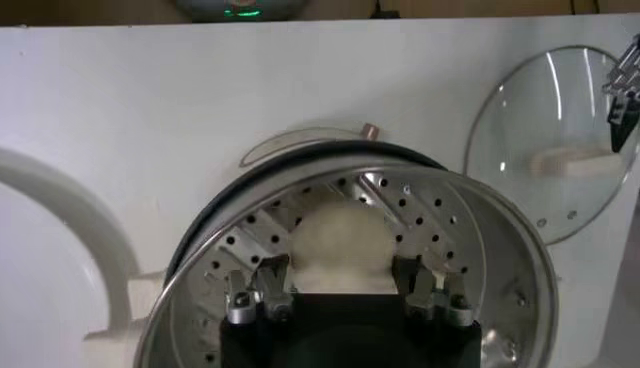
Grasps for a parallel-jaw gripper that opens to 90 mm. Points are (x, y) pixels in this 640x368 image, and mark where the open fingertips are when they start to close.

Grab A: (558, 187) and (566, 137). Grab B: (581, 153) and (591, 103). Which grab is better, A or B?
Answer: A

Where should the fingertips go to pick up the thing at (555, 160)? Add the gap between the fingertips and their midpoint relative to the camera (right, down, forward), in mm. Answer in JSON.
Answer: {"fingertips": [[568, 141], [570, 180]], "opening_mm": 55, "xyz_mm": [326, -35, 435]}

